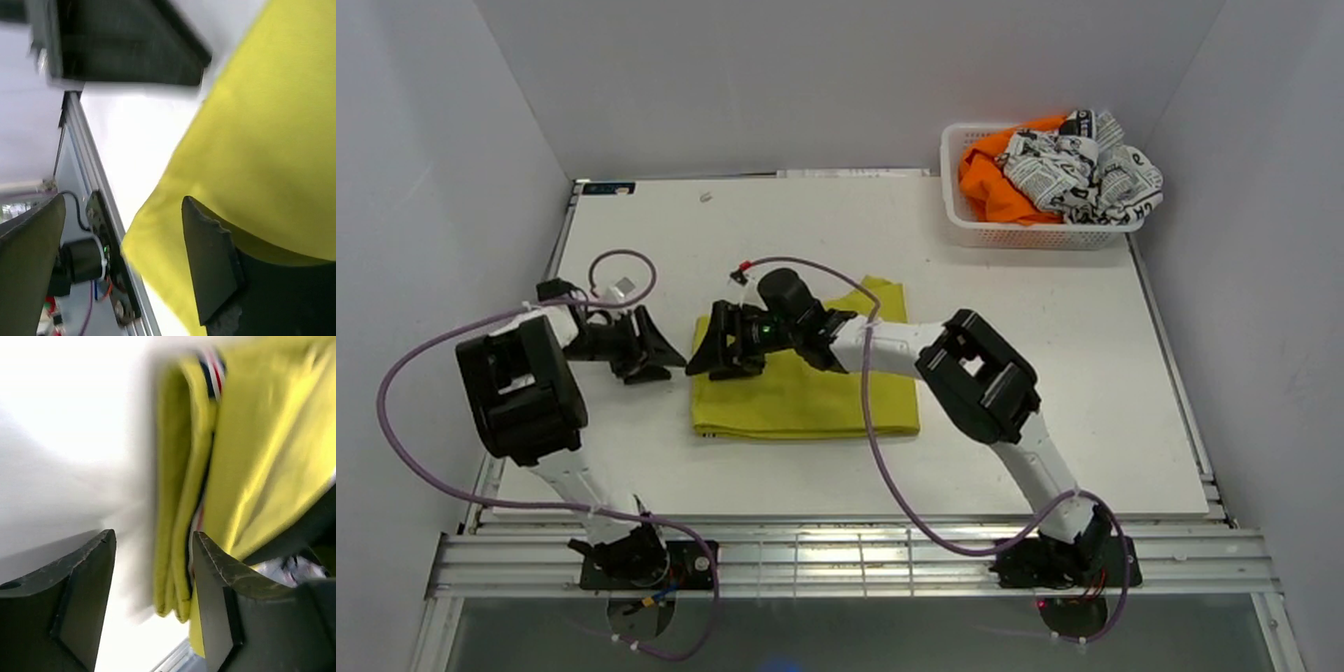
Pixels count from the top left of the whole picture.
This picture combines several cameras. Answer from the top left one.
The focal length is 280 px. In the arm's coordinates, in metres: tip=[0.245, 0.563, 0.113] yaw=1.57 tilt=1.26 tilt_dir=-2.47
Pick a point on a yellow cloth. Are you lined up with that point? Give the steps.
Yellow cloth: pixel (288, 119)
Going straight down, the gripper lands at: (240, 194)
Offset right in the image ≈ 0.047 m
Offset up in the image ≈ 0.044 m
Image right, in the arm's axes = (cos(yaw), sin(yaw)) = (cos(1.57), sin(1.57)) = (0.001, 1.000)
Image up, in the arm's axes = (-sin(yaw), cos(yaw)) = (-1.000, 0.001)
Move = offset right × image right + offset up × image up = 0.047 × (0.001, 1.000) + 0.044 × (-1.000, 0.001) = (-0.044, 0.047) m
Target = tip + move = (0.245, 0.563) + (-0.044, 0.047) = (0.201, 0.610) m
Distance to move = √((-0.044)² + 0.047²) = 0.064 m
Lined up (within 0.02 m)? 0.064 ≥ 0.02, so no
